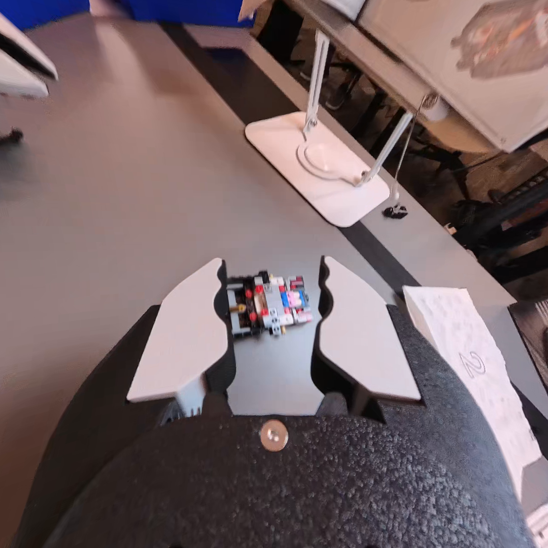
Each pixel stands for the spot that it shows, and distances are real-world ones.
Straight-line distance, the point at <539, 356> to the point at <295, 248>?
about 35.9 centimeters

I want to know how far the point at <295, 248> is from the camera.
about 28.6 centimeters

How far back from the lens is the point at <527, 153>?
about 277.6 centimeters

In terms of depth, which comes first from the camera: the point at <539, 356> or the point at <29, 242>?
the point at <29, 242>

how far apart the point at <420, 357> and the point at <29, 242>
about 30.0 centimeters

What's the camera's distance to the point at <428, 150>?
about 193.8 centimeters

